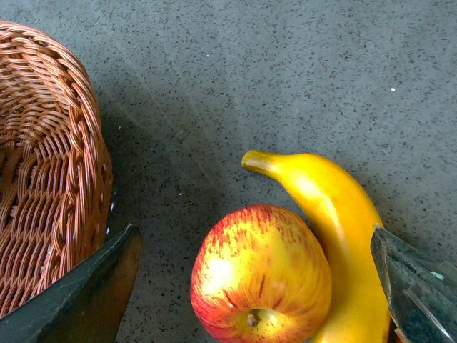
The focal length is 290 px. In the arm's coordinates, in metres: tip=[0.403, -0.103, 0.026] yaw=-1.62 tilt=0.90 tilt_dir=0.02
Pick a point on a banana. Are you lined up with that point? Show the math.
Banana: pixel (341, 214)
Where the gripper would land, going straight down: (251, 245)
Offset right in the picture ≈ 0.053 m
Offset up in the picture ≈ 0.024 m
Picture right, in the arm's axes = (cos(yaw), sin(yaw)) = (cos(-1.62), sin(-1.62)) = (-0.049, -0.999)
Picture up, in the arm's axes = (-sin(yaw), cos(yaw)) = (0.999, -0.049)
Move = offset right · picture right + offset up · picture up = 0.053 · (-0.049, -0.999) + 0.024 · (0.999, -0.049) = (0.021, -0.054) m
Target = tip + move = (0.403, -0.103) + (0.021, -0.054) = (0.424, -0.157) m
Length of the move = √(0.021² + (-0.054)²) = 0.058 m
Lined up (within 0.02 m)? 0.058 ≥ 0.02, so no
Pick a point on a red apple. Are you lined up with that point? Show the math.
Red apple: pixel (260, 282)
Where the gripper would land, going straight down: (251, 245)
Offset right in the picture ≈ 0.004 m
Offset up in the picture ≈ -0.015 m
Picture right, in the arm's axes = (cos(yaw), sin(yaw)) = (cos(-1.62), sin(-1.62)) = (-0.049, -0.999)
Picture up, in the arm's axes = (-sin(yaw), cos(yaw)) = (0.999, -0.049)
Move = offset right · picture right + offset up · picture up = 0.004 · (-0.049, -0.999) + (-0.015) · (0.999, -0.049) = (-0.015, -0.003) m
Target = tip + move = (0.403, -0.103) + (-0.015, -0.003) = (0.388, -0.106) m
Length of the move = √((-0.015)² + (-0.003)²) = 0.015 m
Lined up (within 0.02 m)? 0.015 < 0.02, so yes
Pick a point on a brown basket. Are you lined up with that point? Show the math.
Brown basket: pixel (56, 179)
Where the gripper would land, going straight down: (251, 245)
Offset right in the picture ≈ -0.149 m
Offset up in the picture ≈ 0.057 m
Picture right, in the arm's axes = (cos(yaw), sin(yaw)) = (cos(-1.62), sin(-1.62)) = (-0.049, -0.999)
Picture up, in the arm's axes = (-sin(yaw), cos(yaw)) = (0.999, -0.049)
Move = offset right · picture right + offset up · picture up = -0.149 · (-0.049, -0.999) + 0.057 · (0.999, -0.049) = (0.064, 0.146) m
Target = tip + move = (0.403, -0.103) + (0.064, 0.146) = (0.467, 0.043) m
Length of the move = √(0.064² + 0.146²) = 0.159 m
Lined up (within 0.02 m)? 0.159 ≥ 0.02, so no
